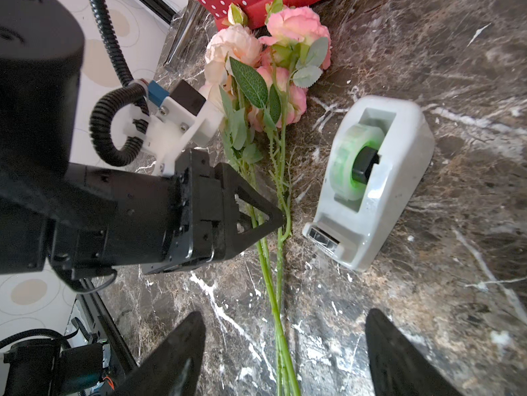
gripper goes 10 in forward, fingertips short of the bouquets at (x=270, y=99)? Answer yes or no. No.
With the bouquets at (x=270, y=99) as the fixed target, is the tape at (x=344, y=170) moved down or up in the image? up
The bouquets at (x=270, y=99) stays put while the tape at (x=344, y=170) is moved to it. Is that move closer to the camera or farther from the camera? farther
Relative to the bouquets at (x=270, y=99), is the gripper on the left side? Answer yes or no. No.
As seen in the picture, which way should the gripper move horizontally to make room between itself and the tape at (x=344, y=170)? left
